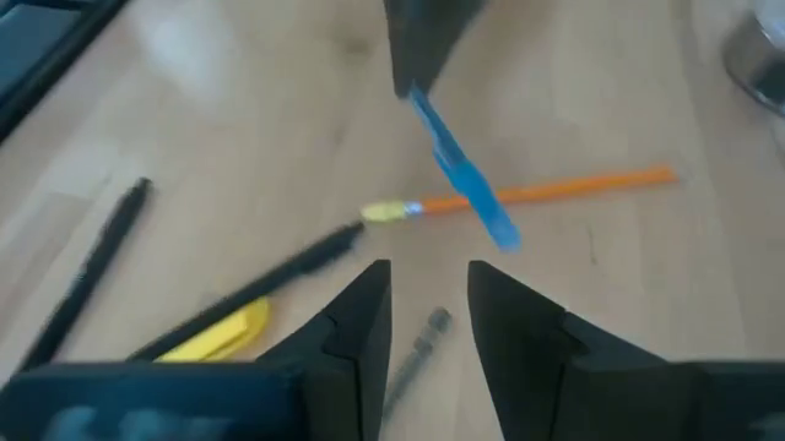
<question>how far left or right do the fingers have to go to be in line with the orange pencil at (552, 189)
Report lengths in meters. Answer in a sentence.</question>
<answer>I need to move sideways to line up with the orange pencil at (552, 189), and the move is 0.088m right.</answer>
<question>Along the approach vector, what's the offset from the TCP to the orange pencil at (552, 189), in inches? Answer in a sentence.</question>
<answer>Moving straight along its axis, the tool tip reaches the level of the orange pencil at (552, 189) after 5.3in.</answer>
